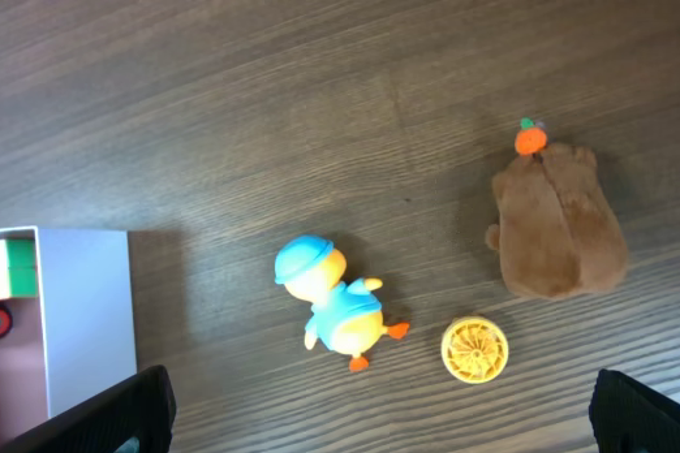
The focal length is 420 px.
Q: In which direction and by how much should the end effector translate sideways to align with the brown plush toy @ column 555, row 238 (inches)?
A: Maybe 4.2 in to the right.
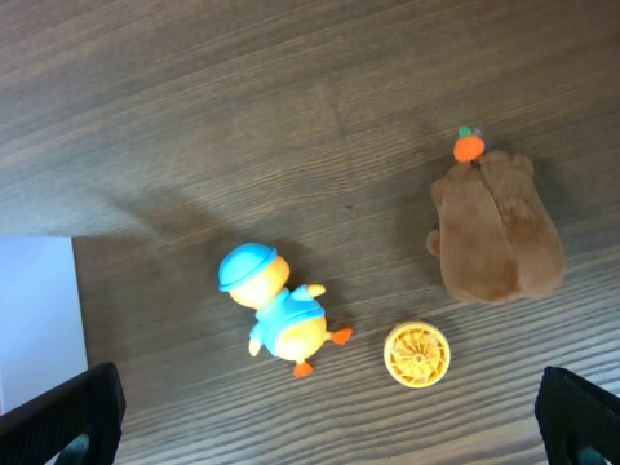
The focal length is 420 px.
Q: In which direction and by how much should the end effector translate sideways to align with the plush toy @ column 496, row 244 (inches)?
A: Maybe 4.1 in to the right.
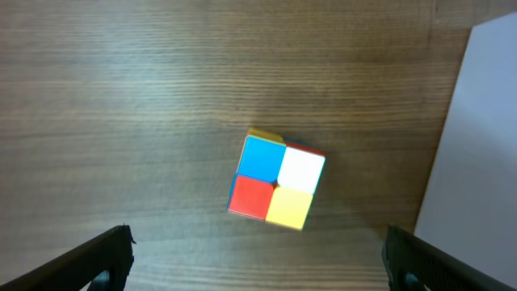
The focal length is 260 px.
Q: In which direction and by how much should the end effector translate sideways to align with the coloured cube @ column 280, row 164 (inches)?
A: Maybe 0.5 in to the right.
